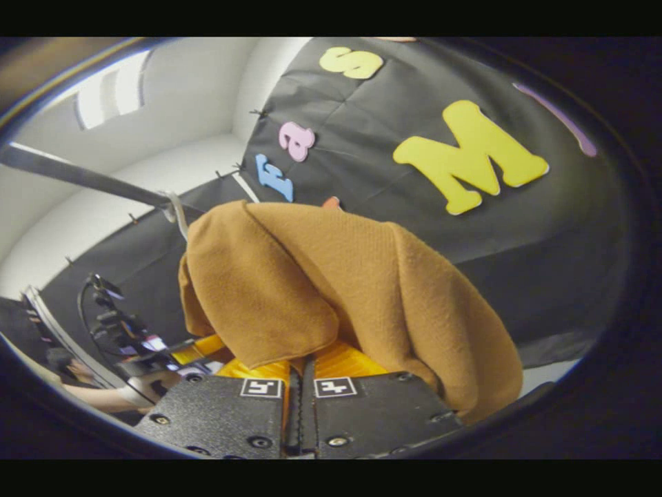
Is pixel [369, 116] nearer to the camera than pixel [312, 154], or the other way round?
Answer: pixel [369, 116]
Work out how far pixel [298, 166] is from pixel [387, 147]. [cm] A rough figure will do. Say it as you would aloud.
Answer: thirty-nine centimetres
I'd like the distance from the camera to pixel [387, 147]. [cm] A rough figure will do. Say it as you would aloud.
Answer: fifty-two centimetres
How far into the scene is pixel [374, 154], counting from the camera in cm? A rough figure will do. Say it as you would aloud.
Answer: fifty-seven centimetres
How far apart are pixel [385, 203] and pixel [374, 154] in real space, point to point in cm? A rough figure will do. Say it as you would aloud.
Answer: nineteen centimetres
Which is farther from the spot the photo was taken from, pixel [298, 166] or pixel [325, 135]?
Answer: pixel [298, 166]
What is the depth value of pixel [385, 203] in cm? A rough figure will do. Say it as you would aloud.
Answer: sixty-seven centimetres
